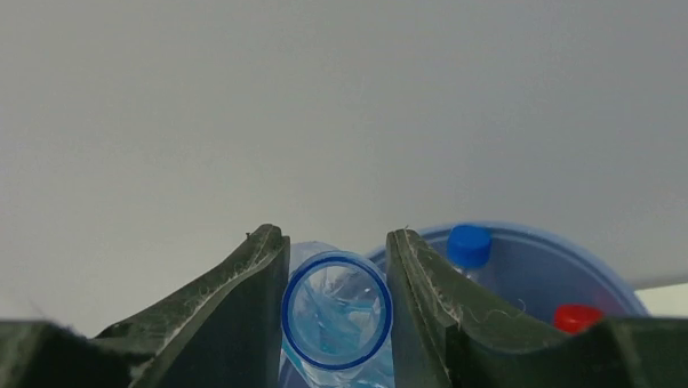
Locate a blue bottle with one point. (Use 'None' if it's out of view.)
(335, 317)

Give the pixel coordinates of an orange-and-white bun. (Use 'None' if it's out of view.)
None

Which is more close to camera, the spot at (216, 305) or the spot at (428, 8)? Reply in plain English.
It looks like the spot at (216, 305) is nearer.

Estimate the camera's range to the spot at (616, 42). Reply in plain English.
Estimated at 14.7 inches.

